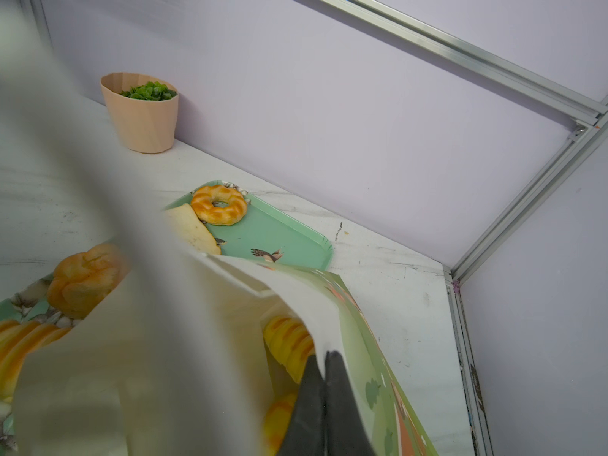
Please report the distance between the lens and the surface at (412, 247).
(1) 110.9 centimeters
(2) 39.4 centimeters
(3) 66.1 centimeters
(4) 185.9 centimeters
(3)
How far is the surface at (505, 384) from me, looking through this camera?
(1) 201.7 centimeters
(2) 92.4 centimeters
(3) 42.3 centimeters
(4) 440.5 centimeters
(3)
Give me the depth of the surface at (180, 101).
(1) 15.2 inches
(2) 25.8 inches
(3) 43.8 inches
(2)
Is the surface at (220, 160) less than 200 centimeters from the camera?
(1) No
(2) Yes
(2)
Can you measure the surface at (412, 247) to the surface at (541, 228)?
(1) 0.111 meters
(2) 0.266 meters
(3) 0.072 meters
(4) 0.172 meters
(2)
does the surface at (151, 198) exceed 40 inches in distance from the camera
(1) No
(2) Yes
(1)
